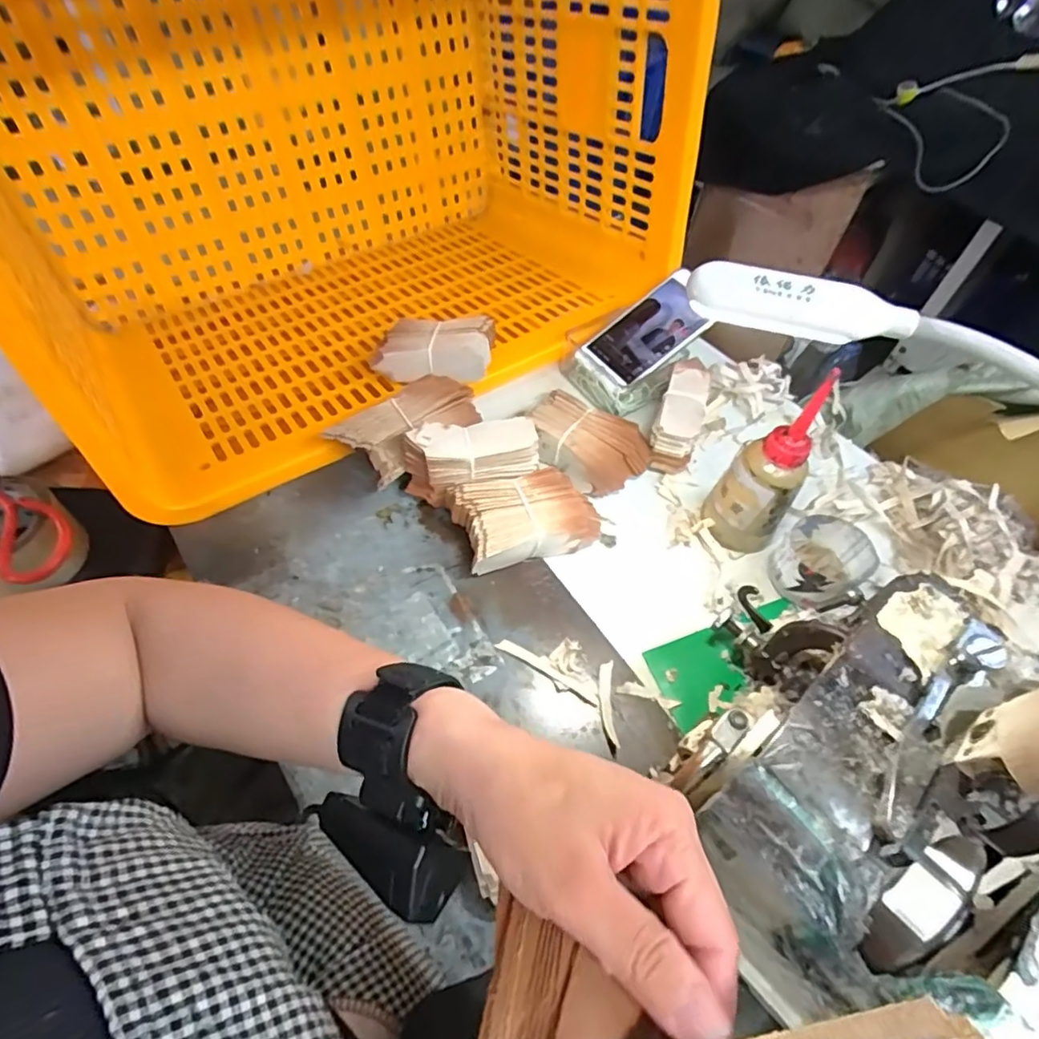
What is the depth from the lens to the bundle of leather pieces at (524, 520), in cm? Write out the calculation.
Opposite edges: (465, 532), (590, 501)
Physical size across the line of sight ≈ 11.2 cm
Apparent size = sqrt((590 - 465)^2 + (532 - 501)^2) = 129 px
Focal length ≈ 590 px
Depth = focal length * physical size / apparent size = 590 * 11.2 / 129 = 51.2 cm
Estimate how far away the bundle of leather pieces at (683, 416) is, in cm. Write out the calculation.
Opposite edges: (699, 361), (661, 472)
Physical size across the line of sight ≈ 11.5 cm
Apparent size = sqrt((699 - 661)^2 + (472 - 361)^2) = 117 px
Depth = focal length * physical size / apparent size = 590 * 11.5 / 117 = 58.0 cm
